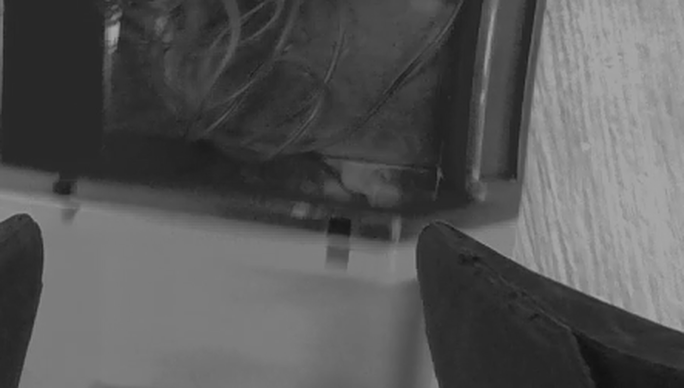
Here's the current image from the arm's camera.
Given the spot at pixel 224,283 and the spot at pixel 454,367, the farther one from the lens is the spot at pixel 224,283.
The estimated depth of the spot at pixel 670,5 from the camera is 9.8 in.
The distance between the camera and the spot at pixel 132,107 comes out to 10.7 in.
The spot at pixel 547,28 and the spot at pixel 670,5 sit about 1.6 in from each other.
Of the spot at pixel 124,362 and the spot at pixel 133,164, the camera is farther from the spot at pixel 124,362.
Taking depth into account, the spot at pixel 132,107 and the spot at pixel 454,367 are 7.6 in apart.
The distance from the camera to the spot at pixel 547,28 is 10.0 in.
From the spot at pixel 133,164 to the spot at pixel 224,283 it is 2.7 in.
